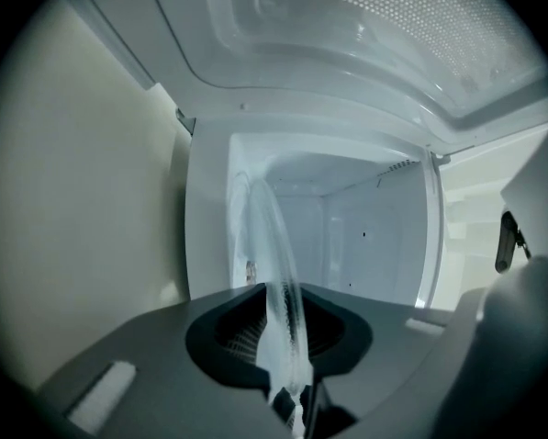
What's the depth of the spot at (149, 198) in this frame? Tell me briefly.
The camera is 7.0 centimeters from the spot at (149, 198).
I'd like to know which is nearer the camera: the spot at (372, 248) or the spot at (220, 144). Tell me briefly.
I'd say the spot at (220, 144).
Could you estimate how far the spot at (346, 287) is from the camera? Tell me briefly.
Roughly 24.9 centimeters.
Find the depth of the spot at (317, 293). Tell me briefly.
Its depth is about 7.6 centimeters.
